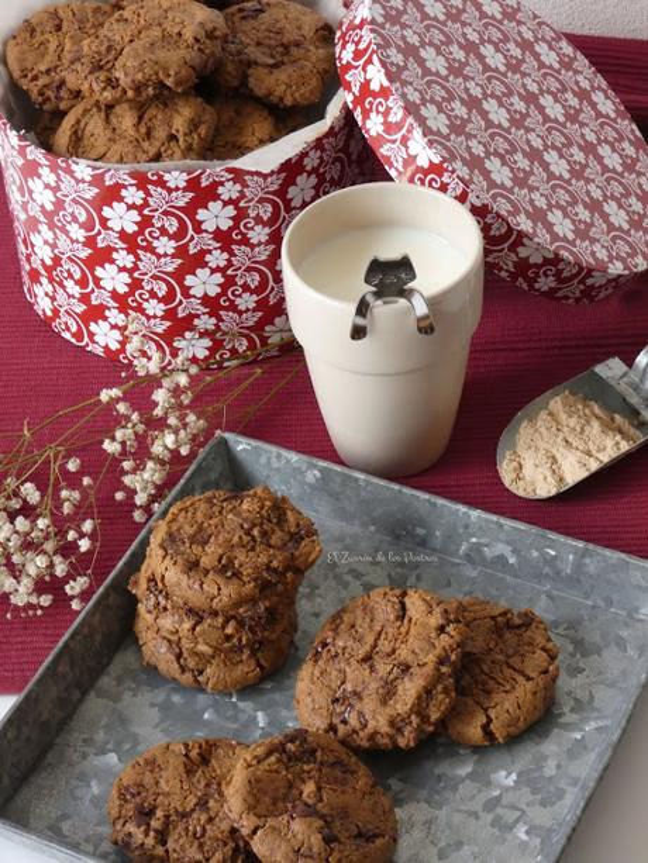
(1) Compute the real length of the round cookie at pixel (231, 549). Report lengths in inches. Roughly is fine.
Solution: 3 in, roughly.
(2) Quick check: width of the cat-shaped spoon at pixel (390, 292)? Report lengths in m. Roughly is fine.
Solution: Around 0.04 m, I'd say.
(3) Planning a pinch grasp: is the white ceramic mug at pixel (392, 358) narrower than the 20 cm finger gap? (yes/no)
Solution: yes
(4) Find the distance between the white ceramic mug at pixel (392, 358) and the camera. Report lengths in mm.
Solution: That's 821 mm.
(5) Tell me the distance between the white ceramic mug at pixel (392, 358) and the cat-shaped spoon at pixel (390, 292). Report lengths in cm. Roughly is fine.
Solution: approx 3 cm
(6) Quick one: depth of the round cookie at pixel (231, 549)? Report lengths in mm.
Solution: Its depth is about 766 mm.
